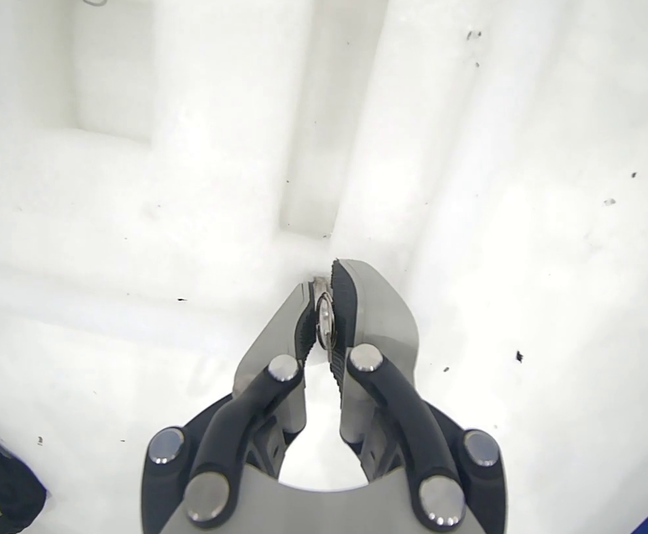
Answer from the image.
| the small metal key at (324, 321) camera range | 4.6 inches. |
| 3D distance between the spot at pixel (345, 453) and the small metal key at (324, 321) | 6.2 inches. |
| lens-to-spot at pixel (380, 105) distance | 5.0 inches. |
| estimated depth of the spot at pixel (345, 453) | 8.7 inches. |
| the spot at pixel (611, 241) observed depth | 5.8 inches. |
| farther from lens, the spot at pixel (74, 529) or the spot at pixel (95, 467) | The spot at pixel (74, 529). |
